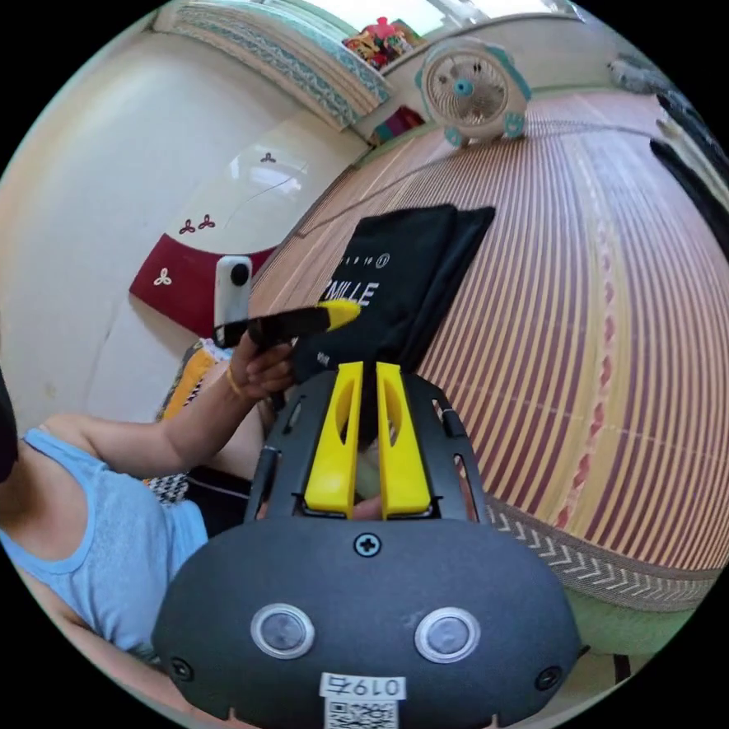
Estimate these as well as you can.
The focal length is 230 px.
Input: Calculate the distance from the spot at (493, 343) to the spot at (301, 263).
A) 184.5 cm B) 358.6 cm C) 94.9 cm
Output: C
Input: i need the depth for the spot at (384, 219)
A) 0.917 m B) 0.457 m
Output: B
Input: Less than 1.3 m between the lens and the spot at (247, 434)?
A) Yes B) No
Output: A
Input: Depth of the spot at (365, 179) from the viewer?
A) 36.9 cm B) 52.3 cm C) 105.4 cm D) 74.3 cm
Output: C
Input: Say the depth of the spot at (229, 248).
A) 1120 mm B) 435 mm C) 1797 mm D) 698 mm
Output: A
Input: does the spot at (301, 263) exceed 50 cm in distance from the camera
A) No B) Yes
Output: B
